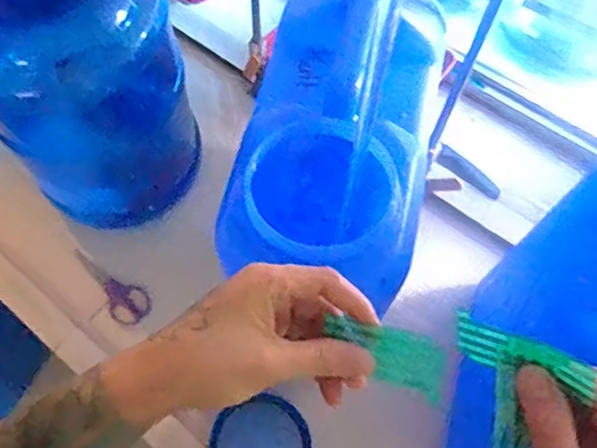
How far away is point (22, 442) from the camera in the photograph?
317mm

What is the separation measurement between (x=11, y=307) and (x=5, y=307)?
0.035ft

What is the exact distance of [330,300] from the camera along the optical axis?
1.102ft

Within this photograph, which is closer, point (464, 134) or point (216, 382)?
point (216, 382)

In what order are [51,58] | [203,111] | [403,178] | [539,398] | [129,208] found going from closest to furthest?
[539,398] < [403,178] < [51,58] < [129,208] < [203,111]

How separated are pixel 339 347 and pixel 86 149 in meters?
0.55

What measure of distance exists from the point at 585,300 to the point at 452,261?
34.7 centimetres

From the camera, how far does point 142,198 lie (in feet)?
2.80

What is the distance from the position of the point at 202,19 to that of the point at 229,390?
2.991ft

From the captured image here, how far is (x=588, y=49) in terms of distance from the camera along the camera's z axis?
2.745ft

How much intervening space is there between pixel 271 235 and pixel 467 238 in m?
0.48

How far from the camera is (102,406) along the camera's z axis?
30.7 centimetres

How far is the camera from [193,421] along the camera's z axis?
2.353 ft

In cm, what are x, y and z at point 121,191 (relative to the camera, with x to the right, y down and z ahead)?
(-25.9, -4.8, 82.5)

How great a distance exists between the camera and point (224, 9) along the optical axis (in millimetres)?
1084

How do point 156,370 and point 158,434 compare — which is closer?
point 156,370

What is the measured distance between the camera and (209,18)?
1.08 metres

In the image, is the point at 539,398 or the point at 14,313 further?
the point at 14,313

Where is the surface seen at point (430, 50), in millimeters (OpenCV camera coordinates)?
(120, -161, 547)

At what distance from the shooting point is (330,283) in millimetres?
334

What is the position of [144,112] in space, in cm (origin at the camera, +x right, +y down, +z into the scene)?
(-20.8, -15.0, 75.8)

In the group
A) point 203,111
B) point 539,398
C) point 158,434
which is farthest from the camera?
point 203,111

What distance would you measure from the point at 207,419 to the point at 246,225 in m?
0.35
